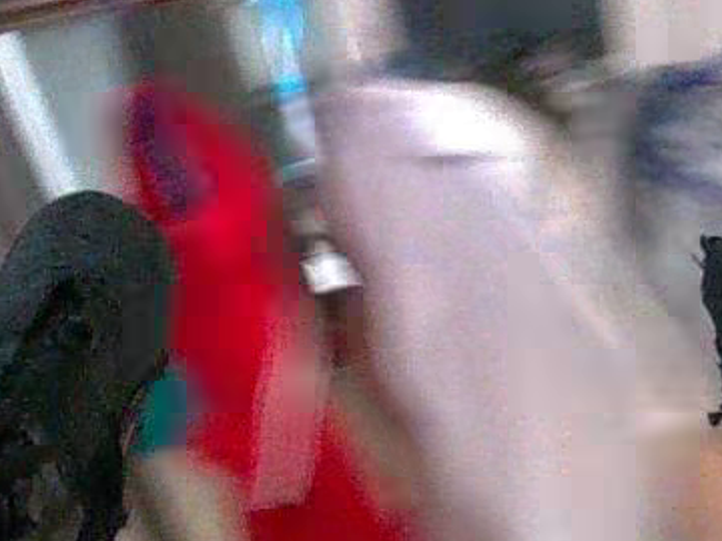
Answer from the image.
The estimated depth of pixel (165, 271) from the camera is 9.8 cm.
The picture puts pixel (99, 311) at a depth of 8.0 cm.
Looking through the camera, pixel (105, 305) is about 8.1 cm away.
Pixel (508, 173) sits 34.2 cm from the camera.
